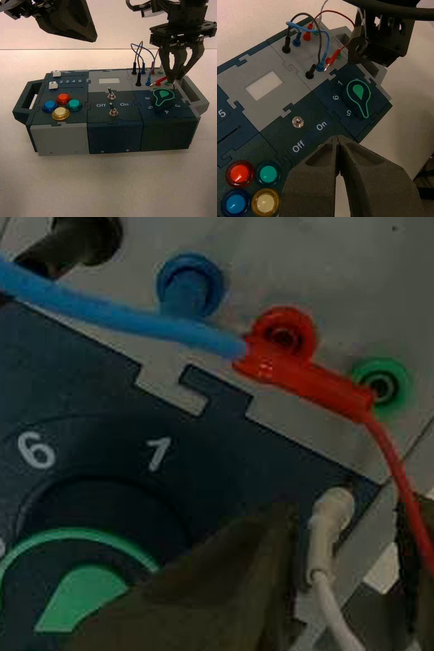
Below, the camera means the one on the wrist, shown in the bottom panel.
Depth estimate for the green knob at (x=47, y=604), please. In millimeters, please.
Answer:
~166 mm
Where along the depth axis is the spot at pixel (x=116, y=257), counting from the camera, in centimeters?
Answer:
~14.7 cm
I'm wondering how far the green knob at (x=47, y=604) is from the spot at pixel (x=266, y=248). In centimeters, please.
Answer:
~9.2 cm
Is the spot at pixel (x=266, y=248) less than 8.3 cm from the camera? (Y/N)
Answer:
N
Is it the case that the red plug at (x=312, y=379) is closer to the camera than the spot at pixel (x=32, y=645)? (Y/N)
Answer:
Y
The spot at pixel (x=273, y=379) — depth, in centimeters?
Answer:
~14.1 cm
